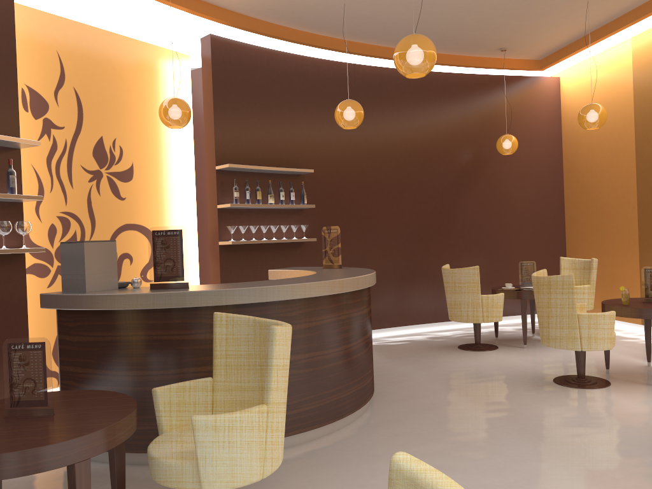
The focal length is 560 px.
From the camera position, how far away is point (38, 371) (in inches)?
95.0

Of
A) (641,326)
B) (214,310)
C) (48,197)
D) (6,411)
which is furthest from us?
(641,326)

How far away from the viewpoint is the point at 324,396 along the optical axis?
155 inches

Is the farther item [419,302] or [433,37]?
[419,302]

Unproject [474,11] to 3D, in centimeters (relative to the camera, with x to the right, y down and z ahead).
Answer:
(175, -274, 664)

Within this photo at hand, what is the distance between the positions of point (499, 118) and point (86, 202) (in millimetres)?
6017

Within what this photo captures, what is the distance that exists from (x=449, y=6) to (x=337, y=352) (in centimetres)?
447

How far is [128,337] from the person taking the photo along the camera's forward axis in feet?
11.6

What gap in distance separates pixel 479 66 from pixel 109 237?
5724 millimetres

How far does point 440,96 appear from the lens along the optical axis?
8.36 m

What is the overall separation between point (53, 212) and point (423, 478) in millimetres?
5684

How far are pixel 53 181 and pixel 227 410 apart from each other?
387 centimetres

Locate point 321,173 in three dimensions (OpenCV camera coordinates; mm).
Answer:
(-63, -942, 7496)

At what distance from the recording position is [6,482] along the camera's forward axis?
340 cm

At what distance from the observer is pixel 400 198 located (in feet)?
26.6

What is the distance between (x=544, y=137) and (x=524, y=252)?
5.99ft

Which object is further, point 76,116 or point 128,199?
point 128,199

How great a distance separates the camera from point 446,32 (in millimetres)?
7286

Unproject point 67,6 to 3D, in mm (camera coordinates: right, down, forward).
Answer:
(-2640, -2438, 5774)

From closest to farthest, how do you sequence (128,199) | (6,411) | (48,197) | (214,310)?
(6,411) < (214,310) < (48,197) < (128,199)

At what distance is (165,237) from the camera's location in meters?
3.73

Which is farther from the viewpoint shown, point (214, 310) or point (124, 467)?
point (214, 310)

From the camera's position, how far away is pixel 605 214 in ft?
26.3
